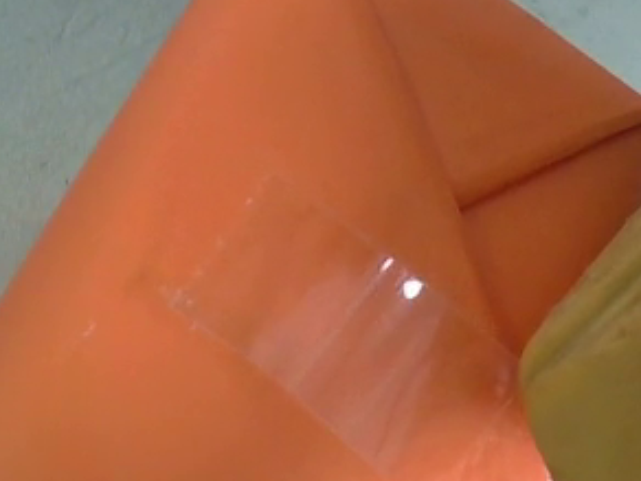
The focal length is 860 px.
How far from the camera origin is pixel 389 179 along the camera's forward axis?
104mm

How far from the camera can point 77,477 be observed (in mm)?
84

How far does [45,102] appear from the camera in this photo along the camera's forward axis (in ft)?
0.82

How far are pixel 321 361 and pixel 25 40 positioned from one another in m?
0.19

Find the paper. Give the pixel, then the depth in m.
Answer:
(183,429), 0.089 m

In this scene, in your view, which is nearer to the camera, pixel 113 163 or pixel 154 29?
pixel 113 163

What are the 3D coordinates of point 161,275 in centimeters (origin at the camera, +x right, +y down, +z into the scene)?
(-1.7, 0.4, 9.3)

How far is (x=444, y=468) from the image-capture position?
0.322 ft

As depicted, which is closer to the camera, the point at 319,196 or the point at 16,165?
the point at 319,196

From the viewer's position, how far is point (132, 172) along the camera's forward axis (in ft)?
0.31

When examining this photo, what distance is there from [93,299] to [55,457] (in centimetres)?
1.6

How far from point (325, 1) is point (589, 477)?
0.214ft

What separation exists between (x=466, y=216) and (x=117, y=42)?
0.18 metres

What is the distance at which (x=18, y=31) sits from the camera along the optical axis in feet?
0.83

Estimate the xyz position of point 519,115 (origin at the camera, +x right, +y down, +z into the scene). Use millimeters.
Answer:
(27, -17, 115)

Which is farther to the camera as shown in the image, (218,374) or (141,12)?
(141,12)

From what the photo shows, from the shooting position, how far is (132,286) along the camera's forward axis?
0.09m

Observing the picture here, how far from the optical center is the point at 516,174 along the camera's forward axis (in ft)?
0.37
